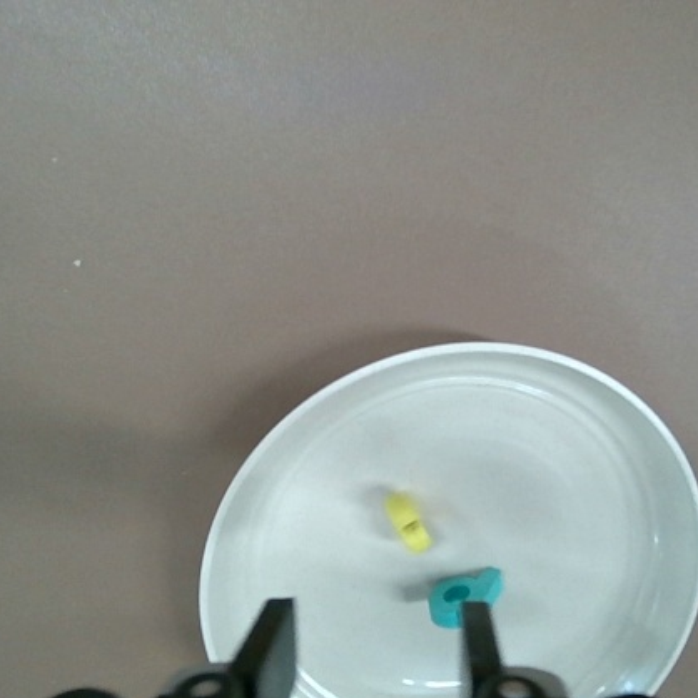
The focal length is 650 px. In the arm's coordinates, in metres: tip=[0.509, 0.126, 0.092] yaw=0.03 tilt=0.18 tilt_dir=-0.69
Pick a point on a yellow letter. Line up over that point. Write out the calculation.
Yellow letter: pixel (408, 520)
Spot straight below the gripper: (360, 500)
Gap right in the picture ~ 0.019 m
Gap up in the picture ~ -0.009 m
Picture right, in the arm's axes = (cos(yaw), sin(yaw)) = (cos(0.03), sin(0.03)) = (1.000, 0.030)
Picture up, in the arm's axes = (-sin(yaw), cos(yaw)) = (-0.030, 1.000)
Move = gap right * picture right + gap up * picture up = 0.019 * (1.000, 0.030) + (-0.009) * (-0.030, 1.000) = (0.019, -0.008) m
Target = tip + move = (0.509, 0.126) + (0.019, -0.008) = (0.528, 0.118) m
Distance to move = sqrt(0.019**2 + (-0.008)**2) = 0.021 m
Lined up to begin with (within 0.02 m)? 0.021 >= 0.02, so no
